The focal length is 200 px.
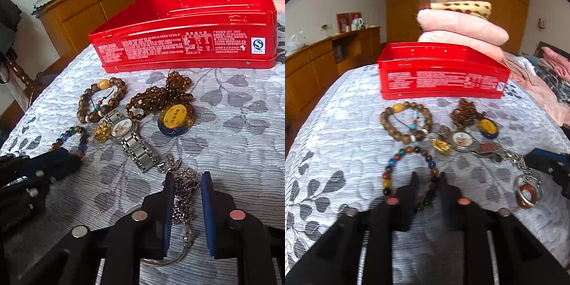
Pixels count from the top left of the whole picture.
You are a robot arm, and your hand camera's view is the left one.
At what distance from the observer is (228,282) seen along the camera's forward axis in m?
0.088

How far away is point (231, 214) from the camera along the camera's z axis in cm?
7.2

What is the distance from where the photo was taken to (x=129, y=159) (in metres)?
0.174

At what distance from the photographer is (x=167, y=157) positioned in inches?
6.31

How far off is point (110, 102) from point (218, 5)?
30.6cm

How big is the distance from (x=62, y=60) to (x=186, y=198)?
6.716 ft

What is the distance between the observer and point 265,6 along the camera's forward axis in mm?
220

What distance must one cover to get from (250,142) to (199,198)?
5.9cm

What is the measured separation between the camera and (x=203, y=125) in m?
0.165

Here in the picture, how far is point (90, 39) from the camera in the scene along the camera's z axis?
0.247 metres

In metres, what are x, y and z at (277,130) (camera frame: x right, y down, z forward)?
(0.107, -0.008, 0.132)

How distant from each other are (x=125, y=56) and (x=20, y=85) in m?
1.595

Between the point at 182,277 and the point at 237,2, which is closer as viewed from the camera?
the point at 182,277

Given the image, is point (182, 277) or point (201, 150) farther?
point (201, 150)

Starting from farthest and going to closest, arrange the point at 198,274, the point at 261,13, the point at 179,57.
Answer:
the point at 179,57, the point at 261,13, the point at 198,274

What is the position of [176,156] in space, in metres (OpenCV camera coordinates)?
(0.027, 0.011, 0.157)

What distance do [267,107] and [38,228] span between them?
0.246 meters

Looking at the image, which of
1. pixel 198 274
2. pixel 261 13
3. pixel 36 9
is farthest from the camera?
pixel 36 9

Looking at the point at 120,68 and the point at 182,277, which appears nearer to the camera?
the point at 182,277

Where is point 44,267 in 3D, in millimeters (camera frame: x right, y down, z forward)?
(-37, 43, 53)

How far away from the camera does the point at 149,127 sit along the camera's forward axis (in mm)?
188

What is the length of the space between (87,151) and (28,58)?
187.9cm

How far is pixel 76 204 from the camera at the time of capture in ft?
0.544
